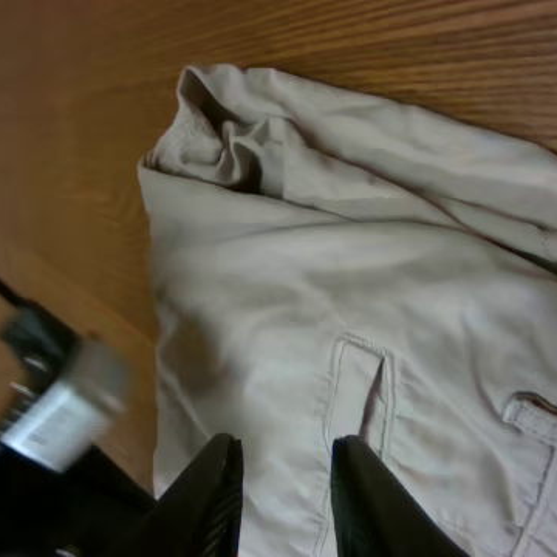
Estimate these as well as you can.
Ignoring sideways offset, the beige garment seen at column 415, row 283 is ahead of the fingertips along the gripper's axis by nine centimetres.
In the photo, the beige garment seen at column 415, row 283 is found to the right of the gripper.
